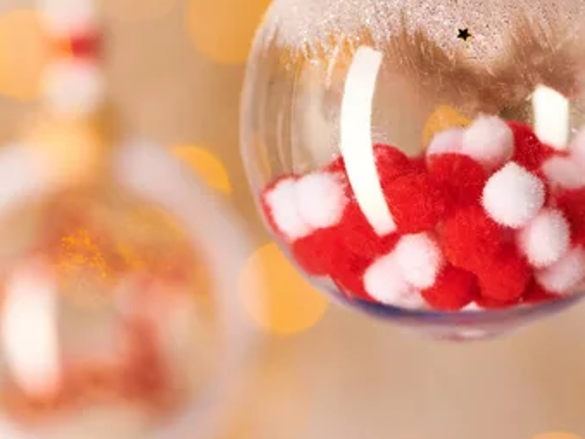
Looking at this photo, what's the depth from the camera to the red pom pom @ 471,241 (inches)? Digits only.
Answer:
13
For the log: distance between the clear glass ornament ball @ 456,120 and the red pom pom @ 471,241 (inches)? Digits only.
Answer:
1
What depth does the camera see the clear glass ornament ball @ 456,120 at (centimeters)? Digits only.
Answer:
33
